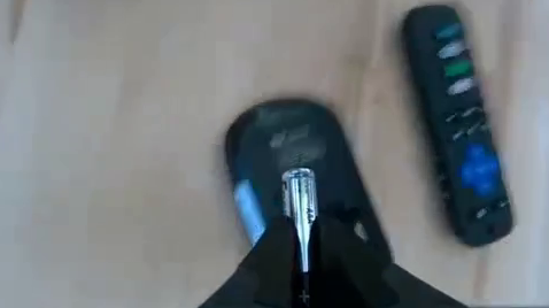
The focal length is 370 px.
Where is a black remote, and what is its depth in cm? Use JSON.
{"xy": [457, 186], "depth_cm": 20.8}
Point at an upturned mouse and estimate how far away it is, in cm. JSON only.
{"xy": [298, 135], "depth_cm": 17.6}
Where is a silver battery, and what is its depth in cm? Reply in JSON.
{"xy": [300, 214], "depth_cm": 9.8}
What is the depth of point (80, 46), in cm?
16.6
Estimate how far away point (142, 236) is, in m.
0.172
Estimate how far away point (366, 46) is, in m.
0.212
